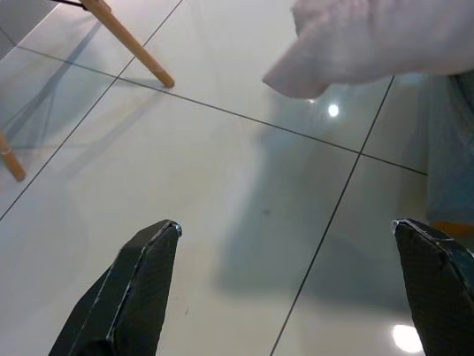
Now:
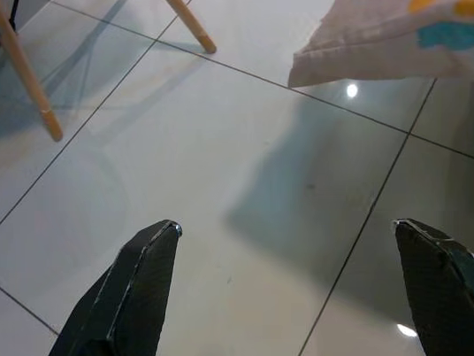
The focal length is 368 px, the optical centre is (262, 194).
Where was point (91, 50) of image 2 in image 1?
[54, 91]
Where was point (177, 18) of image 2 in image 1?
[135, 56]
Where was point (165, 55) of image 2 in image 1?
[126, 91]
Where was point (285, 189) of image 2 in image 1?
[242, 216]
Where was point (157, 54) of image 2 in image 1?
[119, 90]
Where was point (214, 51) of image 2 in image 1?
[172, 85]
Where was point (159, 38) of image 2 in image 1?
[120, 75]
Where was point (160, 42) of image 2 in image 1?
[121, 79]
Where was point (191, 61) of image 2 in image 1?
[151, 95]
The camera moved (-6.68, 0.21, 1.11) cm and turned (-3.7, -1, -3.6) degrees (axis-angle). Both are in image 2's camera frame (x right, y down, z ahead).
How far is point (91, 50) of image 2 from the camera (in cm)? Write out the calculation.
Match in image 1: (54, 91)
Lens distortion: small
Corrected for the turn = (54, 91) rotated by (3.7, 1, 3.6) degrees = (66, 53)
Shift in x = 66 − 91 = -25 px
Pixels from centre = 66 − 262 = -196 px
Depth = (focal length × move right − pixels from centre × move ahead) ÷ shift = (368 × (-6.68) − (-196) × 1.11) ÷ (-25) = (-2458.24 − (-217.56)) ÷ (-25) = -2240.68 ÷ (-25) = 89.6 cm
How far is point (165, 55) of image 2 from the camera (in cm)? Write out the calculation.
Match in image 1: (126, 91)
Lens distortion: small
Corrected for the turn = (126, 91) rotated by (3.7, 1, 3.6) degrees = (138, 57)
Shift in x = 138 − 165 = -27 px
Pixels from centre = 138 − 262 = -124 px
Depth = (focal length × move right − pixels from centre × move ahead) ÷ shift = (368 × (-6.68) − (-124) × 1.11) ÷ (-27) = (-2458.24 − (-137.64)) ÷ (-27) = -2320.6 ÷ (-27) = 85.9 cm
